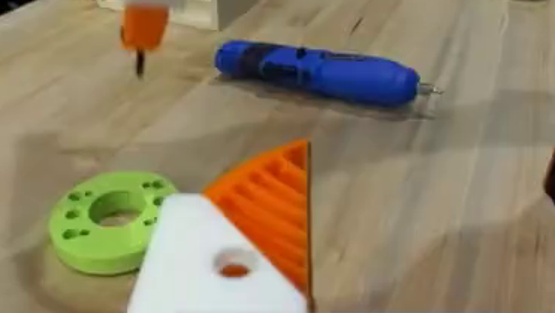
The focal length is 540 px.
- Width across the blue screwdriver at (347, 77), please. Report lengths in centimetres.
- 4.2 cm
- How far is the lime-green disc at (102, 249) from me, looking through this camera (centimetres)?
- 34.6 cm
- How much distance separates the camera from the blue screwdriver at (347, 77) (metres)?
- 0.514 m
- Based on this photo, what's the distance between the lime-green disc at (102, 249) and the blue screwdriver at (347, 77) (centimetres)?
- 26.9 cm
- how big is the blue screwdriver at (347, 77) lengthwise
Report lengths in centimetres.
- 23.5 cm
